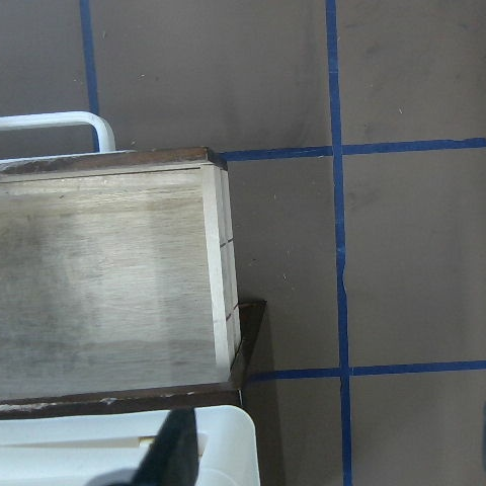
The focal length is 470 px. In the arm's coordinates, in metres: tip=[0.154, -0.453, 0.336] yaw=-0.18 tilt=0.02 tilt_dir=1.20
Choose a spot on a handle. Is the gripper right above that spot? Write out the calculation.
Handle: pixel (69, 118)
Spot straight below the gripper: (314, 272)
Gap right in the image ≈ -0.172 m
Gap up in the image ≈ 0.136 m
Image right, in the arm's axes = (cos(yaw), sin(yaw)) = (cos(-0.18), sin(-0.18)) = (0.984, -0.179)
Image up, in the arm's axes = (-sin(yaw), cos(yaw)) = (0.179, 0.984)
Move = gap right × image right + gap up × image up = -0.172 × (0.984, -0.179) + 0.136 × (0.179, 0.984) = (-0.145, 0.165) m
Target = tip + move = (0.154, -0.453) + (-0.145, 0.165) = (0.009, -0.288) m
Length of the move = √((-0.145)² + 0.165²) = 0.220 m
Lined up (within 0.02 m)? 0.220 ≥ 0.02, so no
